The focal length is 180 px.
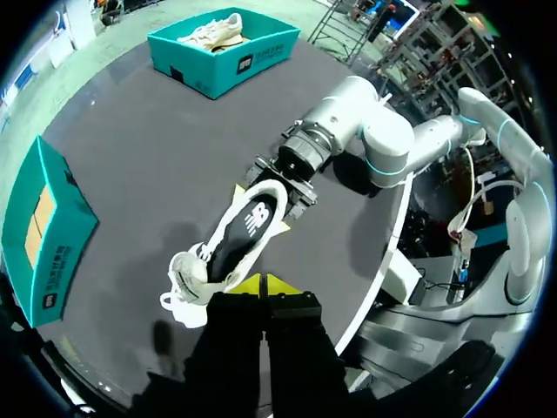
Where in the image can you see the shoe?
(197, 273)

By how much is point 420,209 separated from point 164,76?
90.97 inches

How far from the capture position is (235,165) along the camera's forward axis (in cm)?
37.4

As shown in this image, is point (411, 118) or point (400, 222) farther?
point (411, 118)

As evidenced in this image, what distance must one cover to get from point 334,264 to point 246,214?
22.7cm

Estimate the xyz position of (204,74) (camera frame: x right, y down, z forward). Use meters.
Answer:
(-0.155, -0.309, 0.322)

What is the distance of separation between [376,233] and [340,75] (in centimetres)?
62.7

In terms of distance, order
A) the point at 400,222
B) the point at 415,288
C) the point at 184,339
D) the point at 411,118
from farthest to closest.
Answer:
the point at 411,118, the point at 415,288, the point at 400,222, the point at 184,339

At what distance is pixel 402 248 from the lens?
4.088ft

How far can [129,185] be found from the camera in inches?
11.95

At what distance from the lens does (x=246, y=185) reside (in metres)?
0.32

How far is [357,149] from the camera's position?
1.576ft

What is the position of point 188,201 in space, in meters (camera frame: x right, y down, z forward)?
(-0.163, -0.013, 0.334)

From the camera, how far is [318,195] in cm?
40.9

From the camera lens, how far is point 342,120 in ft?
0.94

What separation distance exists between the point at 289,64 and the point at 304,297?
2.259ft

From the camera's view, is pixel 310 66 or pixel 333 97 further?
pixel 310 66

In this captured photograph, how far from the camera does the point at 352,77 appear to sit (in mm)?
303
